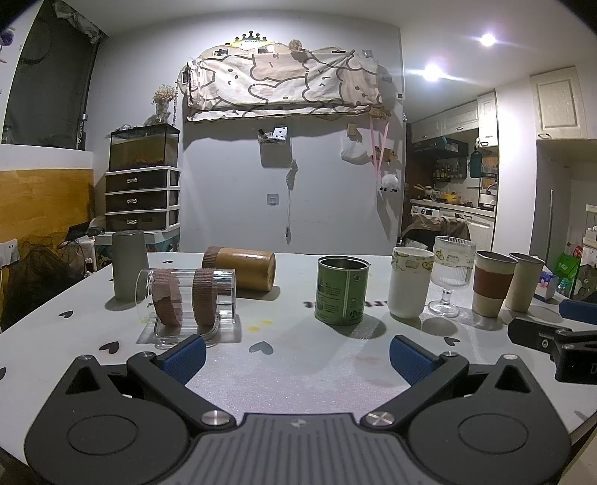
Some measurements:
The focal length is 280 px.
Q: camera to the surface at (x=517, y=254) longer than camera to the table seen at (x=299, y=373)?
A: yes
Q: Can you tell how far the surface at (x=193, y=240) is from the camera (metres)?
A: 1.33
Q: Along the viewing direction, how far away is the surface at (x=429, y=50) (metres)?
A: 1.25
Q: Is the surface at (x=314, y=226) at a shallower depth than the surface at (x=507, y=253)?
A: yes
